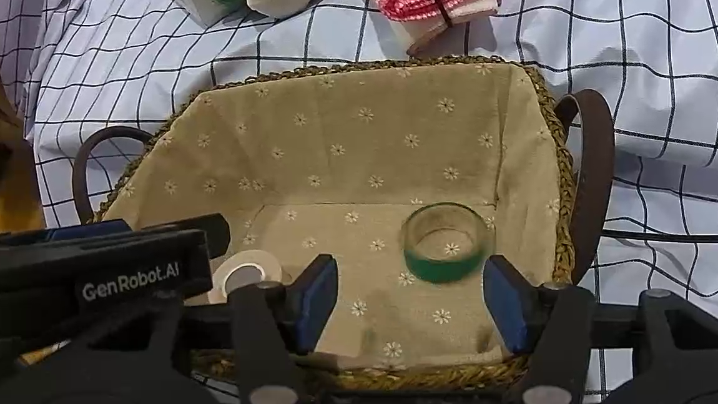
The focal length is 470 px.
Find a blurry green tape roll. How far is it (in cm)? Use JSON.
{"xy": [447, 242], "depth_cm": 26.4}
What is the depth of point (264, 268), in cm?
24.5
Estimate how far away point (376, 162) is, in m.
0.285
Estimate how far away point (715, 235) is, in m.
0.245
